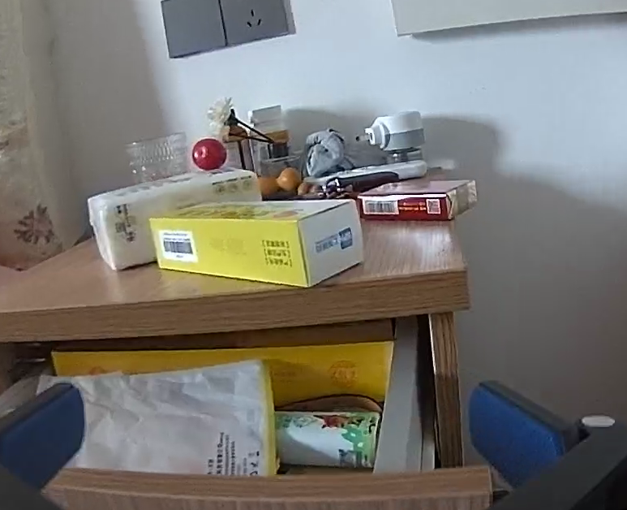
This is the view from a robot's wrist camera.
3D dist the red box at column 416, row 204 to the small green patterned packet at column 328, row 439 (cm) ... 19
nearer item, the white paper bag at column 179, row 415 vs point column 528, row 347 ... white paper bag at column 179, row 415
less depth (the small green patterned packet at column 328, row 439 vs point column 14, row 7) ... small green patterned packet at column 328, row 439
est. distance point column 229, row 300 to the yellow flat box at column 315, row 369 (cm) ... 11
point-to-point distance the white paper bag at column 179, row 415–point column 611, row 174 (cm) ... 64
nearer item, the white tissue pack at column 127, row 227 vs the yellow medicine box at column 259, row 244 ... yellow medicine box
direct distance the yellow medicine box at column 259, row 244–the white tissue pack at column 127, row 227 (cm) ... 15
